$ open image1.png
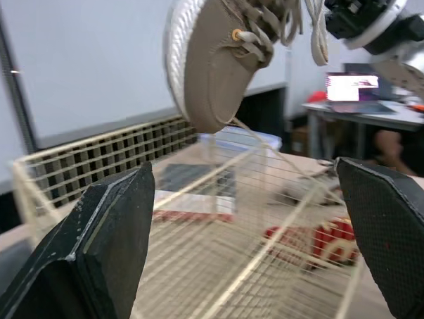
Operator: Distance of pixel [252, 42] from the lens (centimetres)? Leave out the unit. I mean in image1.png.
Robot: 22.9
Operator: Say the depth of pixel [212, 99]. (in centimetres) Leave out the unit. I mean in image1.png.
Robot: 23.6
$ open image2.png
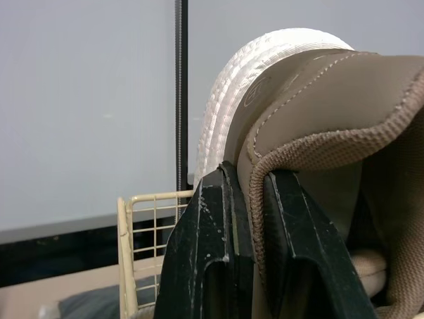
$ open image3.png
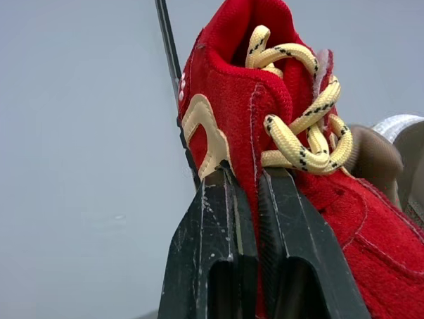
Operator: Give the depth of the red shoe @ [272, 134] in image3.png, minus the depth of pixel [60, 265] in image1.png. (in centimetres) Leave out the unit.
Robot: 2.3
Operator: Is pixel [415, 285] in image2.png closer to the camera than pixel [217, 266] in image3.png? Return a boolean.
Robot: false
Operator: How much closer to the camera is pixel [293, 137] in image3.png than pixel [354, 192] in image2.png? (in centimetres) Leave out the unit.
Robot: 3.5
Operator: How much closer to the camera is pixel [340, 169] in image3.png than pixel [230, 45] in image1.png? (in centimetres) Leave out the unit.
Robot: 13.1
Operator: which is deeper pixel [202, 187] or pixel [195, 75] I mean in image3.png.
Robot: pixel [195, 75]
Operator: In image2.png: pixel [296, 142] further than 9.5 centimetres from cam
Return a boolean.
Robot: false
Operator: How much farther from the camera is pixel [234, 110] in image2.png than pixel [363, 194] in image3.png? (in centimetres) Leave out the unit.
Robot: 3.4
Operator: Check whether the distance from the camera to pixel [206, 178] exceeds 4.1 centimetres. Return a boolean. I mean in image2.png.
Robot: true
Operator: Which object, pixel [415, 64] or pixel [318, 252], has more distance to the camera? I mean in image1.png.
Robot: pixel [318, 252]
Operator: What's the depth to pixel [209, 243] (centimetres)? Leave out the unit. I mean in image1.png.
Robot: 44.7
